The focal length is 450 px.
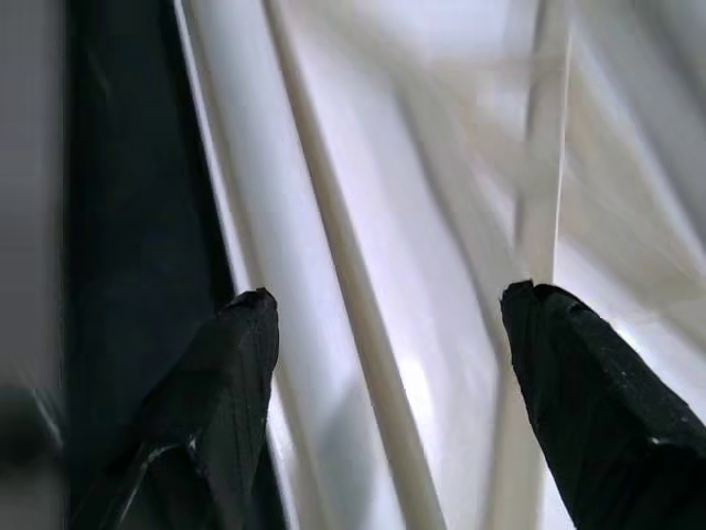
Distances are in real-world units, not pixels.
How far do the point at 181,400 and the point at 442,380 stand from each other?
0.414 ft

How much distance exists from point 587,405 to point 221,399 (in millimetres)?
56

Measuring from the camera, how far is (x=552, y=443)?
0.081 metres

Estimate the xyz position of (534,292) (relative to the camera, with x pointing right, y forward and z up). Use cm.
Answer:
(3.6, 9.0, -0.6)

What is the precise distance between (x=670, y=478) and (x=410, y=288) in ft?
0.440

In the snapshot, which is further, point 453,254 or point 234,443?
point 453,254

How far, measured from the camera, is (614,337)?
0.243 ft

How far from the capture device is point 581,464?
0.232 ft

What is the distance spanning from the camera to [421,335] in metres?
0.179

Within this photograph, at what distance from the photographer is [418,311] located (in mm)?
184

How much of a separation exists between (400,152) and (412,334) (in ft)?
0.299

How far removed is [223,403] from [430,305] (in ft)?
0.432

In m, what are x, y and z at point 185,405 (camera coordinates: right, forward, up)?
(-0.024, 0.063, -0.020)

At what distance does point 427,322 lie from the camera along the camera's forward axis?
0.183 m

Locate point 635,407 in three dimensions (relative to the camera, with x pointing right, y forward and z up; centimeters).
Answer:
(3.8, 6.1, -2.0)

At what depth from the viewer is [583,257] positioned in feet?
0.726

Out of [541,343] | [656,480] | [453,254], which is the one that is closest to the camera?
[656,480]

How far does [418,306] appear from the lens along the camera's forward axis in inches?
7.31

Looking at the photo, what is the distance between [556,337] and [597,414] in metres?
0.015

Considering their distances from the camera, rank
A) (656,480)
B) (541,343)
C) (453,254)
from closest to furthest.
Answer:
(656,480) → (541,343) → (453,254)

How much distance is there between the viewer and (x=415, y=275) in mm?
192

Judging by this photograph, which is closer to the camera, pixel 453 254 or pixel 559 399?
pixel 559 399
